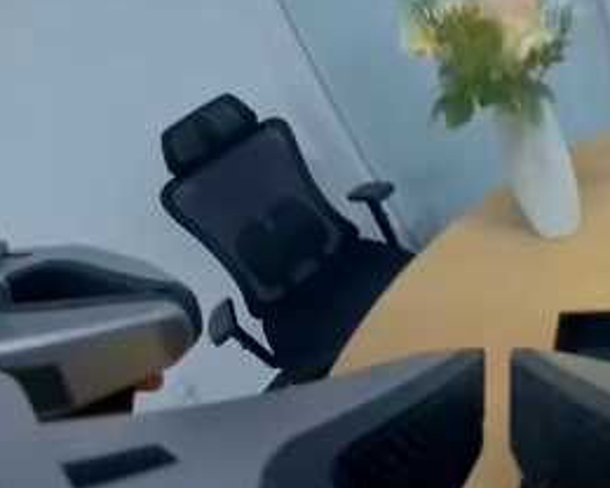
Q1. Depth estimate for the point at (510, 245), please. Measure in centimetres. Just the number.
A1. 39.8

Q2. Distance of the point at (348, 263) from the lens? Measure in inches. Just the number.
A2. 52.1

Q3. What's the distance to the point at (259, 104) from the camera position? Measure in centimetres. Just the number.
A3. 148.5

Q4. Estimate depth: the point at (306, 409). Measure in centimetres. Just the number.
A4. 7.3

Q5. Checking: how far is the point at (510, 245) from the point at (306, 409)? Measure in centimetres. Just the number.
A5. 41.2

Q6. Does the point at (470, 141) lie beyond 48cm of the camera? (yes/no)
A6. yes

